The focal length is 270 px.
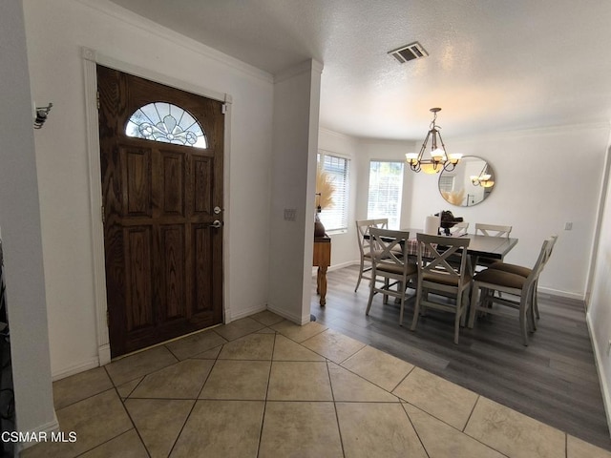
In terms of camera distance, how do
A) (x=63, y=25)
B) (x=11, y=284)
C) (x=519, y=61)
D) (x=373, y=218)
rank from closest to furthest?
1. (x=11, y=284)
2. (x=63, y=25)
3. (x=519, y=61)
4. (x=373, y=218)

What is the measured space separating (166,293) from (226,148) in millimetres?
1391

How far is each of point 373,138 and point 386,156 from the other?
44 centimetres

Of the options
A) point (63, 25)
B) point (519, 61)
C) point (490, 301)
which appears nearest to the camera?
point (63, 25)

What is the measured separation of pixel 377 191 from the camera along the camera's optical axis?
18.5ft

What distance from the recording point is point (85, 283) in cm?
190

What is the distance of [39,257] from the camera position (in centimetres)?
134

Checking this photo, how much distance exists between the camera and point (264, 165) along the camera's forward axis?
9.52 ft

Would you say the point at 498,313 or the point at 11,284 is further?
the point at 498,313

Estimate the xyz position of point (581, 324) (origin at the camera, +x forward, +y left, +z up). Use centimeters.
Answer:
(310, -312, -108)

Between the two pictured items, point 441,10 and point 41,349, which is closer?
point 41,349

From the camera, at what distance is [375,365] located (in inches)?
84.9

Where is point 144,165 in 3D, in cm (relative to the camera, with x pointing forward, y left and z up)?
(210, 123, 49)

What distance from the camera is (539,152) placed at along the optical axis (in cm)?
421

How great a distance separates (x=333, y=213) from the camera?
5156 mm

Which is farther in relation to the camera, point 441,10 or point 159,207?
point 159,207

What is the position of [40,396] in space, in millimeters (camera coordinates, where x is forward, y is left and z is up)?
(1376, 1328, -840)

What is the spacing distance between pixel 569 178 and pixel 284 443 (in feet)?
16.6

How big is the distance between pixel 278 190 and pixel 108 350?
6.42ft

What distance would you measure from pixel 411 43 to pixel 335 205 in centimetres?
322

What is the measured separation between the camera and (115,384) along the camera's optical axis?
182cm

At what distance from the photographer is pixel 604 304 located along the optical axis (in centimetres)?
245

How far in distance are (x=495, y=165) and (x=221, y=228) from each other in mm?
4597
